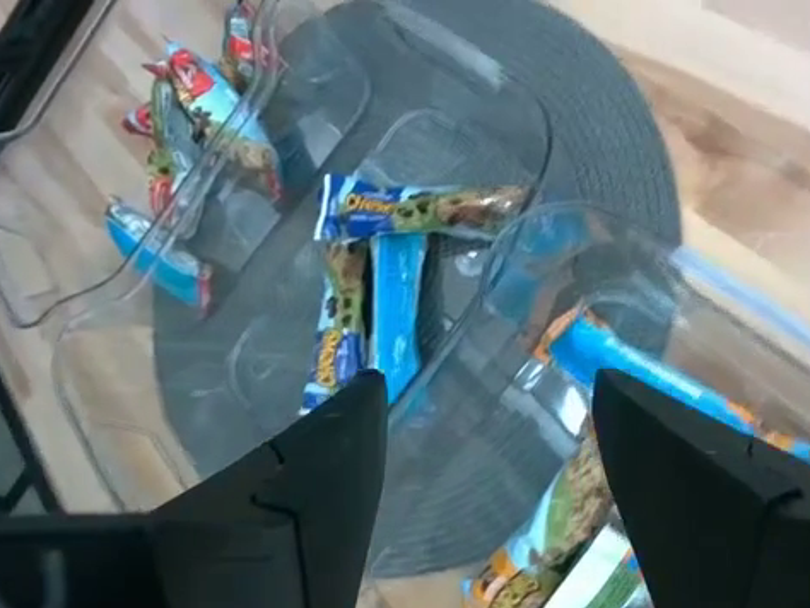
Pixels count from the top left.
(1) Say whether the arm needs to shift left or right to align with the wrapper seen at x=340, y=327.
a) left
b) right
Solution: a)
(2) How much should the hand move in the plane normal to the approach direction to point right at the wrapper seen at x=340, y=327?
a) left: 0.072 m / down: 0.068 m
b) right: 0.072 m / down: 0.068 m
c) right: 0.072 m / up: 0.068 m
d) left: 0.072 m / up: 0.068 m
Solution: a)
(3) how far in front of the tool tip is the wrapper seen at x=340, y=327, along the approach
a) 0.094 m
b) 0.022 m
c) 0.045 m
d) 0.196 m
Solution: d)
